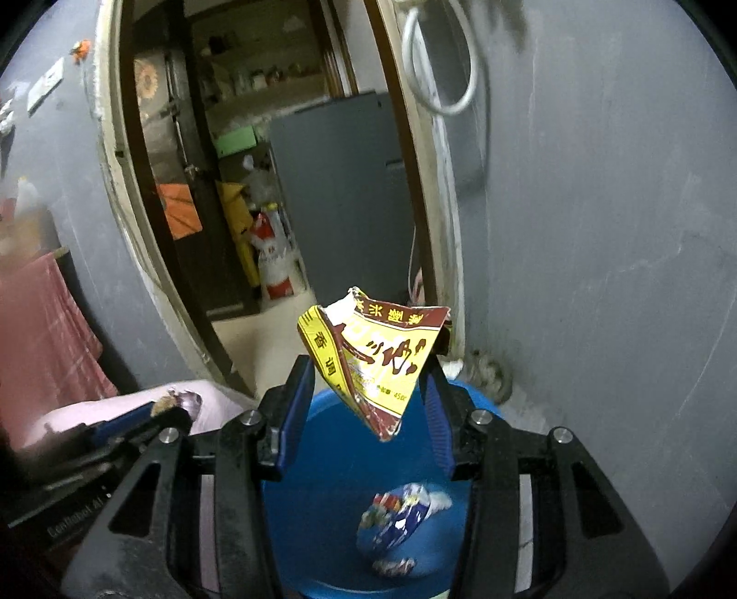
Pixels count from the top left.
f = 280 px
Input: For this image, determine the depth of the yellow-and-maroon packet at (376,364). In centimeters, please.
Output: Around 11 cm
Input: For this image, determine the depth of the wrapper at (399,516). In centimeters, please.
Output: Around 35 cm
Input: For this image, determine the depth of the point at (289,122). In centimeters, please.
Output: Around 76 cm
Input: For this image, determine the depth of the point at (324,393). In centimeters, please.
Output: Around 33 cm
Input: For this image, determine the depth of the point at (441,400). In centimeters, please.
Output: Around 9 cm
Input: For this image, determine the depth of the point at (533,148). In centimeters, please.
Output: Around 41 cm
